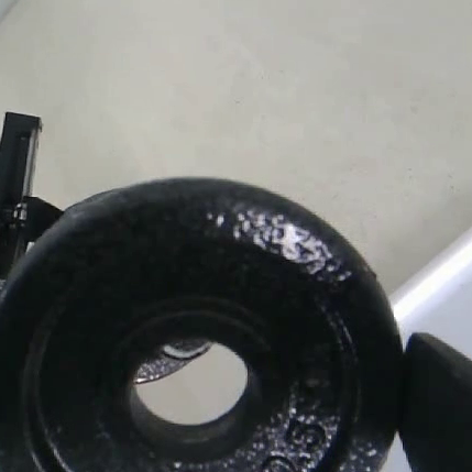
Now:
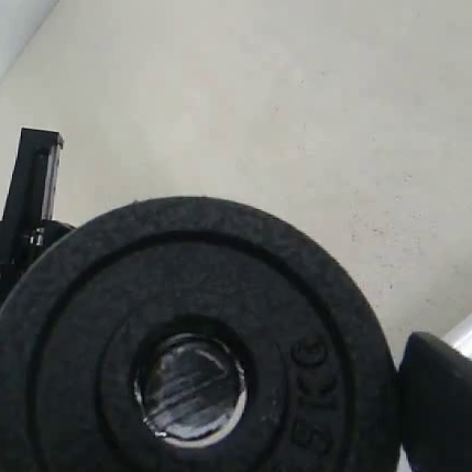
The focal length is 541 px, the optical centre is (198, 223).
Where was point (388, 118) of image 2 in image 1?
[337, 113]
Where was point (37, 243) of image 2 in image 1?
[21, 217]
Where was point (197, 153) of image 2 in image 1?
[161, 141]
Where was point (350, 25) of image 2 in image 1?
[304, 27]
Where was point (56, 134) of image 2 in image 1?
[38, 119]
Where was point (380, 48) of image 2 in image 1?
[331, 49]
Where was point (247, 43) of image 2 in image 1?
[209, 38]
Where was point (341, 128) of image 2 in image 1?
[295, 120]
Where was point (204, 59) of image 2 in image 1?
[167, 52]
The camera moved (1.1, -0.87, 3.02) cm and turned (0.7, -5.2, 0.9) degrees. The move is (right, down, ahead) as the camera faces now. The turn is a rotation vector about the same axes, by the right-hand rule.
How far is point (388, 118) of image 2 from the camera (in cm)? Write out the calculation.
Match in image 1: (337, 113)
Lens distortion: small
Without the rotation = (337, 113) rotated by (-0.7, 5.2, -0.9) degrees = (389, 114)
Parallax in y = 114 − 118 = -4 px, too small to triangulate
Depth by eye ≈ 37.1 cm
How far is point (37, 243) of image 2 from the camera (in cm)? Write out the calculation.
Match in image 1: (21, 217)
Lens distortion: small
Without the rotation = (21, 217) rotated by (-0.7, 5.2, -0.9) degrees = (74, 226)
Parallax in x = 74 − 37 = 37 px
Pixels from centre = 74 − 198 = -124 px
Depth = (focal length × move right − pixels from centre × move ahead) ÷ parallax = (541 × 1.1 − (-124) × 3.02) ÷ 37 = (595.1 − (-374.48)) ÷ 37 = 969.58 ÷ 37 = 26.2 cm
